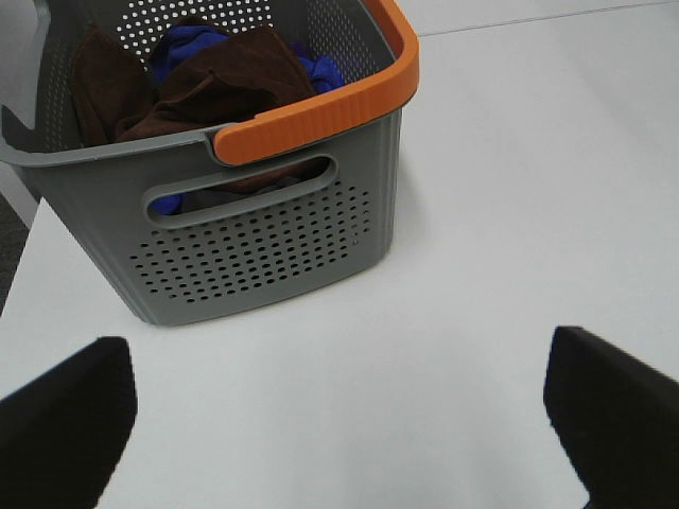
1. is there a blue cloth here
Answer yes or no.
yes
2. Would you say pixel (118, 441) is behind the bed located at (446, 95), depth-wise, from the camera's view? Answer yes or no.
I can't answer that: there isn't a bed in the photo.
3. Distance of pixel (141, 77) from the lens (inches)?
20.9 inches
4. Camera-to-pixel (351, 378) range (inches)?
15.1 inches
5. Point to any dark reddish-brown towel, then give the depth in inches.
(222, 80), 17.9 inches
6. Where in the image can you see the grey perforated basket?
(255, 243)
